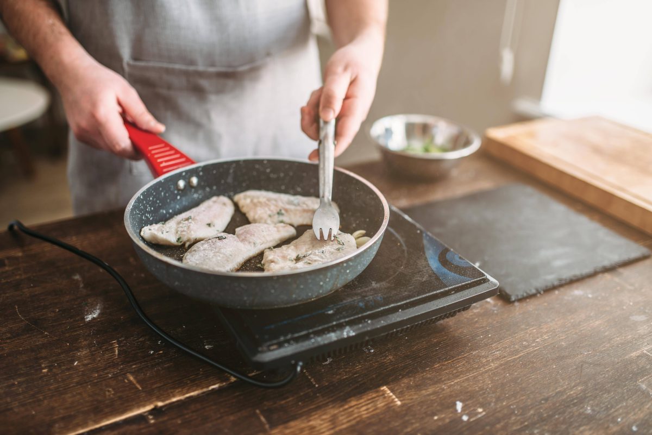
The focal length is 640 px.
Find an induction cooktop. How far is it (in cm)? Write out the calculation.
Location: (366, 303)
Opposite edges: (239, 350), (470, 264)
Apparent span = √((470 − 239)² + (350 − 264)²) = 246 px
Actual span ≈ 22.8 cm
Distance from the camera = focal length × actual span / apparent span = 640 × 22.8 / 246 = 59.3 cm
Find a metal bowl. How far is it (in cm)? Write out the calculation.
Location: (418, 136)
Opposite edges: (371, 138), (477, 148)
Apparent span = √((477 − 371)² + (148 − 138)²) = 106 px
Actual span ≈ 17.1 cm
Distance from the camera = focal length × actual span / apparent span = 640 × 17.1 / 106 = 103.2 cm
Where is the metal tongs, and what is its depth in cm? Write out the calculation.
Location: (326, 167)
Opposite edges: (325, 239), (328, 121)
Apparent span = √((328 − 325)² + (239 − 121)²) = 118 px
Actual span ≈ 12.3 cm
Distance from the camera = focal length × actual span / apparent span = 640 × 12.3 / 118 = 66.7 cm
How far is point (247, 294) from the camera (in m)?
0.551
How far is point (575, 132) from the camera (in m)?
1.070
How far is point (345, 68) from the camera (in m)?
0.760
